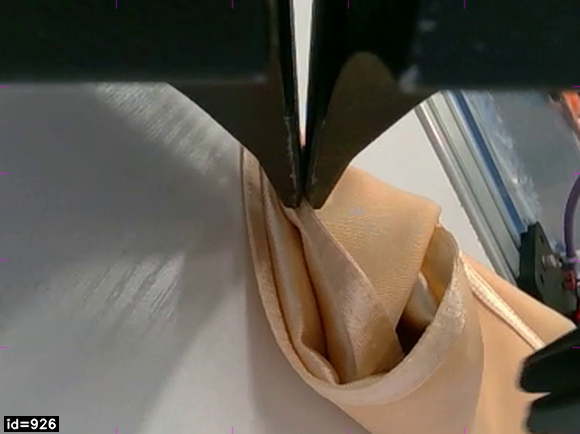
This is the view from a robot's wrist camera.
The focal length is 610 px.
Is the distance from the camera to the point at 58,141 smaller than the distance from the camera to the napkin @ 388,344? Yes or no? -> Yes
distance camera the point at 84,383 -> 9.7 centimetres
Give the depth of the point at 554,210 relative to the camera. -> 47.8 centimetres
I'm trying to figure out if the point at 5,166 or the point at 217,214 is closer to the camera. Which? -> The point at 5,166
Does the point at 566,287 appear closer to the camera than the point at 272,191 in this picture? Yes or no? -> No
